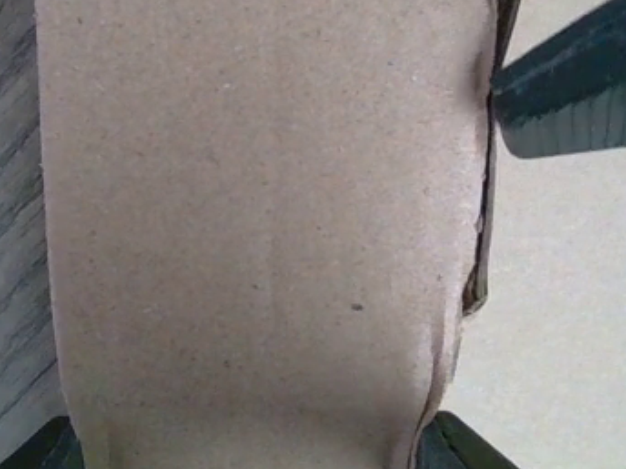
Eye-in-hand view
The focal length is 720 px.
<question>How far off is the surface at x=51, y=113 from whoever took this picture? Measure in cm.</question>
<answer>7.3 centimetres.</answer>
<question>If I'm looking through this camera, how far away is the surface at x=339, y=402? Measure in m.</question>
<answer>0.087 metres.</answer>
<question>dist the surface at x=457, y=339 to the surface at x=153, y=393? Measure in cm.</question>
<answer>3.6 centimetres.</answer>
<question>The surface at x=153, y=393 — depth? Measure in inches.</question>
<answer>3.3 inches.</answer>
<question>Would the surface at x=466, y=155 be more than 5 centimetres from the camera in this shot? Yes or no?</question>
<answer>Yes.</answer>
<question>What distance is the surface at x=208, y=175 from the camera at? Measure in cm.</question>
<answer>7.7 centimetres.</answer>
